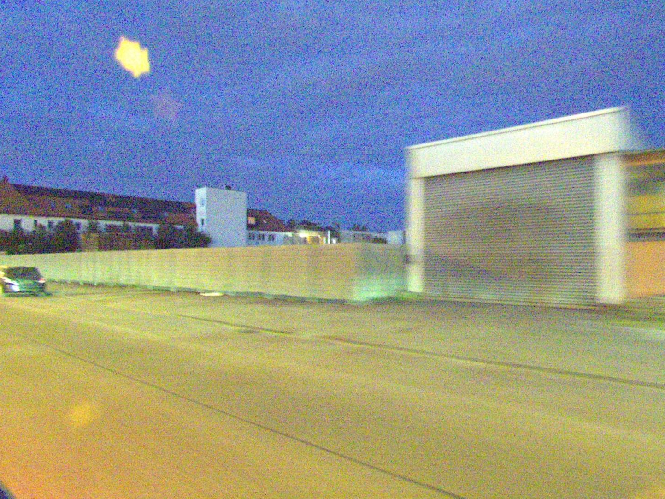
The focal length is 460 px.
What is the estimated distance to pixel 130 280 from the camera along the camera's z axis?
87.7 feet

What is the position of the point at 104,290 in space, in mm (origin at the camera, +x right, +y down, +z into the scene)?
(-14128, 2504, 29194)

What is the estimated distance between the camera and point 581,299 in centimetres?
1312

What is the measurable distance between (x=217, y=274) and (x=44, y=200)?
195ft

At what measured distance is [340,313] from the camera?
14.3 meters

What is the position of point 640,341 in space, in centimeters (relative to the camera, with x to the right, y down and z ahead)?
(582, 168, 843)

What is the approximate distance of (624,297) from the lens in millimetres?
12342

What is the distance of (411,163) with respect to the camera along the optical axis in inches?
676

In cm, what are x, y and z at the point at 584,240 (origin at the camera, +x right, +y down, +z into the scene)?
(737, -26, 1313)

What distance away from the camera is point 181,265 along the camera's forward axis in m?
22.9

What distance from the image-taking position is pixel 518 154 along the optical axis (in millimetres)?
14463

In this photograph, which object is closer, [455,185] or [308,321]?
[308,321]

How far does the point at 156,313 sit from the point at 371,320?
792cm

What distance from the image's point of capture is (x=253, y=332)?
1172 cm

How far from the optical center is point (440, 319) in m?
12.3

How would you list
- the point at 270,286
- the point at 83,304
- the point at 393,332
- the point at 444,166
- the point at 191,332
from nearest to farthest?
the point at 393,332 < the point at 191,332 < the point at 444,166 < the point at 270,286 < the point at 83,304

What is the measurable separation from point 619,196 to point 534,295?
3639mm

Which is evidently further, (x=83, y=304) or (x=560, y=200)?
(x=83, y=304)

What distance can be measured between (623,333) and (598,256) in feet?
13.9

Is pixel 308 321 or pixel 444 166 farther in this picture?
pixel 444 166

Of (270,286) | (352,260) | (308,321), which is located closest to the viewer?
(308,321)

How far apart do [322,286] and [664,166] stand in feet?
35.1

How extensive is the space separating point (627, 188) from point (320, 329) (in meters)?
9.23
